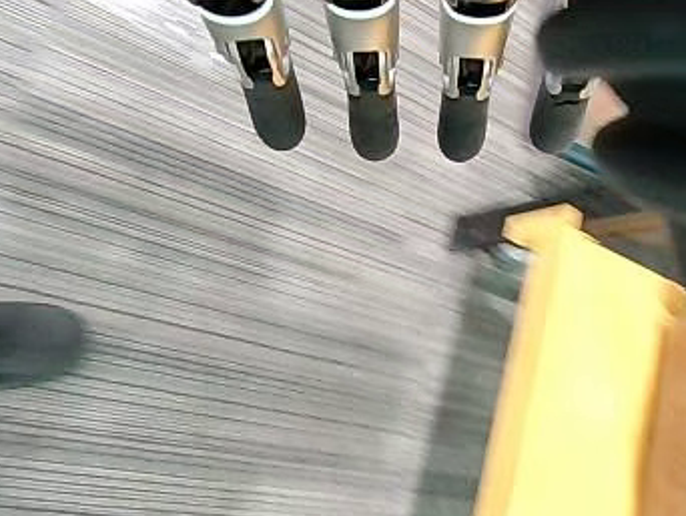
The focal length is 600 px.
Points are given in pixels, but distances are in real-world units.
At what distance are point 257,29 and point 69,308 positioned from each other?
1.617ft

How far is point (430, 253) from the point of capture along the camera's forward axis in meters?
0.71

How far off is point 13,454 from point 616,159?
1.966ft

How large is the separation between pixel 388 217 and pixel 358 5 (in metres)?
0.55

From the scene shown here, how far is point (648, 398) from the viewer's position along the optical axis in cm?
57.0

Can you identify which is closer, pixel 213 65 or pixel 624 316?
pixel 624 316

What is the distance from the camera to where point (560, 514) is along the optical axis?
0.52 meters

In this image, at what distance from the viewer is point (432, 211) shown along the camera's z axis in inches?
28.33

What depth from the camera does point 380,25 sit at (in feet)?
0.52

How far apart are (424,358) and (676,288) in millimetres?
290

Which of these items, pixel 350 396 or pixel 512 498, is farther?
pixel 350 396

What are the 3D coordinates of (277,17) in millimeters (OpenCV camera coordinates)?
(-14, -55, 140)

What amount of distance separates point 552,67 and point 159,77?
0.59m

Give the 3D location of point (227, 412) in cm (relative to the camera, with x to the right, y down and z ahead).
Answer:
(-10.9, 15.1, 61.8)

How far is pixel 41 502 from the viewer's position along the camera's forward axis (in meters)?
0.56

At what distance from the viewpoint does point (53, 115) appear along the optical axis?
57.3 centimetres

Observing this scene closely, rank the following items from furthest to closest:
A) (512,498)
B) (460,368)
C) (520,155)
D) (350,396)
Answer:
(520,155) → (460,368) → (350,396) → (512,498)

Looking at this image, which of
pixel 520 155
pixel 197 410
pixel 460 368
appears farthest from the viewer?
pixel 520 155

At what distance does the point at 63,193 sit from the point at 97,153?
46 millimetres

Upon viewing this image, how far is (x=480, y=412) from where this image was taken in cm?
73.2

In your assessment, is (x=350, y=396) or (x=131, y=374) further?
(x=350, y=396)

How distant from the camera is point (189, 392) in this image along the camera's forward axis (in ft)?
1.99

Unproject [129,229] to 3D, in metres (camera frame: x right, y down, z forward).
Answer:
(-0.192, -0.026, 0.592)
